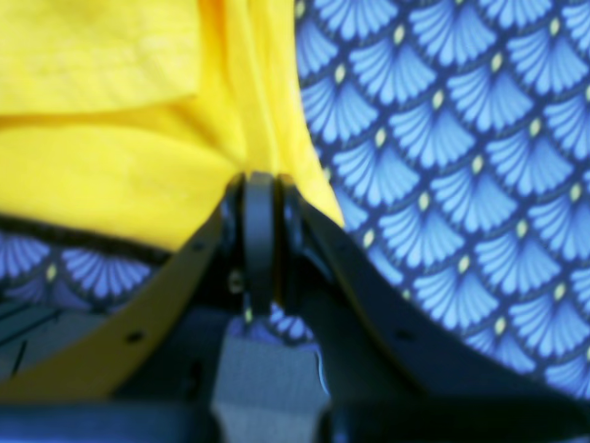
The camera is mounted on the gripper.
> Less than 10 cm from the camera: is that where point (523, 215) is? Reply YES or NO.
NO
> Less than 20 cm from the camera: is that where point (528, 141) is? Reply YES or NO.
YES
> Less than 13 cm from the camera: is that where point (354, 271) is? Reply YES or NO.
YES
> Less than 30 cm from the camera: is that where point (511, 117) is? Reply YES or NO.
YES
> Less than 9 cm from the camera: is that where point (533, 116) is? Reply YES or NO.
NO
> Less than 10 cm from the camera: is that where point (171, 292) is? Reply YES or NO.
YES
